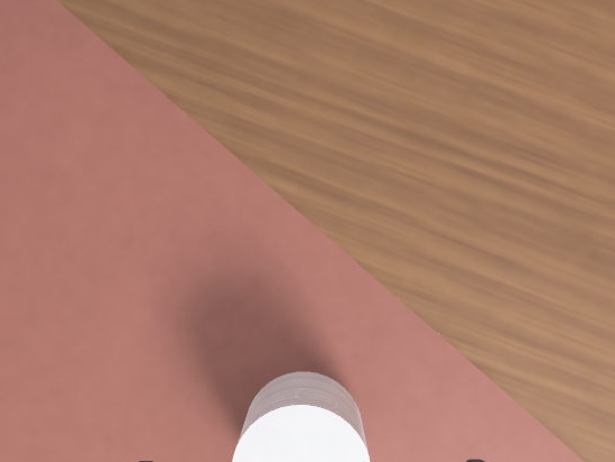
What is the true 3D distance from the cylinder at (301, 443) to the point at (478, 377)?
1. 73 millimeters 2. 112 millimeters 3. 171 millimeters 4. 261 millimeters
1.

What is the true 3D distance from the point at (131, 176) to the point at (140, 304)?
1. 44 millimeters 2. 21 millimeters 3. 5 millimeters 4. 10 millimeters
1.

What is the true 3D distance from the point at (28, 26) to the point at (457, 80)?
1. 519 millimeters 2. 277 millimeters 3. 148 millimeters
3.

What is the true 3D distance from the point at (322, 323) to the point at (241, 243)?
1. 21 millimeters 2. 11 millimeters 3. 39 millimeters
3.

Is it the cylinder at (301, 443) or the point at (140, 304) that's closer to the camera?
1. the point at (140, 304) 2. the cylinder at (301, 443)
2.

Depth of the point at (28, 26) from the viewer?
1. 158 millimeters 2. 247 millimeters
2.

The point at (478, 377) — depth?
1. 675 millimeters 2. 250 millimeters 3. 152 millimeters 4. 411 millimeters
2.

What's the distance to the point at (322, 323) from the camera position?
1. 487 millimeters 2. 128 millimeters 3. 250 millimeters 4. 948 millimeters
3.

